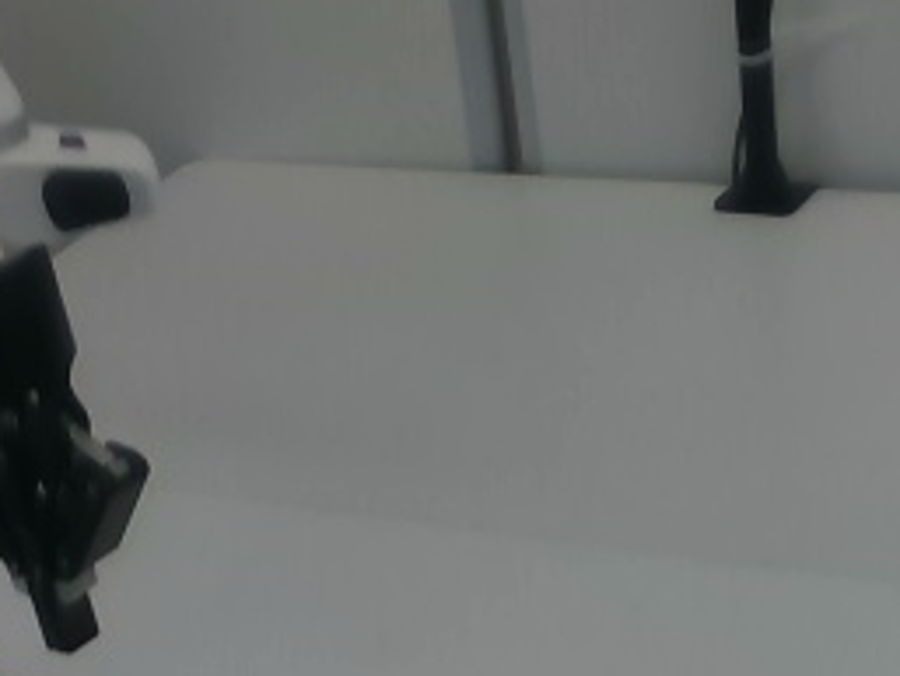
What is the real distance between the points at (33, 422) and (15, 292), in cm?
5.4
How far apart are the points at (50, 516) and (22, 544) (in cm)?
2.3
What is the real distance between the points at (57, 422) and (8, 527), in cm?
6.5
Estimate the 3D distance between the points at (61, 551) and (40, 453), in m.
0.045
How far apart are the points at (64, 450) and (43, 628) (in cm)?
9.7
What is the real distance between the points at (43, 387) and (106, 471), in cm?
4.2
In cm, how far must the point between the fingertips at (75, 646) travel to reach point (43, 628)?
1.8
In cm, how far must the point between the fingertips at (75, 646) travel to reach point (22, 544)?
5.5
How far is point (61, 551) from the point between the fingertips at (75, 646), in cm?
6.1
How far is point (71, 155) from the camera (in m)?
0.819
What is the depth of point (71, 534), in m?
0.880
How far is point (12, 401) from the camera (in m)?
0.858
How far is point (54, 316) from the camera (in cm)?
85.5
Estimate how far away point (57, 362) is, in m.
0.858
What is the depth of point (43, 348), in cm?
85.0
